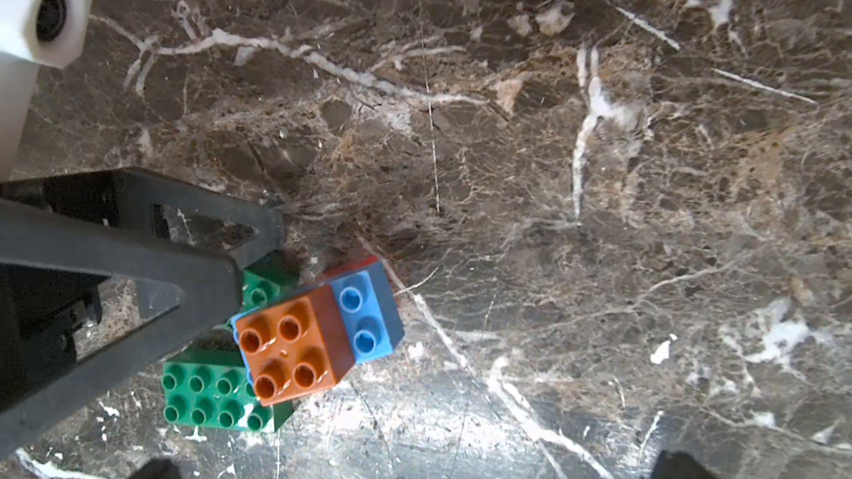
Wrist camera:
Q: More than 0.09 m wide: is that true of the small orange lego brick @ (293, 336)? Format: JSON
A: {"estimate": false}
Q: The small orange lego brick @ (293, 336) and the small dark green square brick @ (206, 381): distance (m)? Format: JSON
A: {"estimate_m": 0.110}
Q: depth check: the blue brick @ (365, 296) vs the small dark green square brick @ (206, 381), which is farther
Format: JSON
A: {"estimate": "small dark green square brick"}
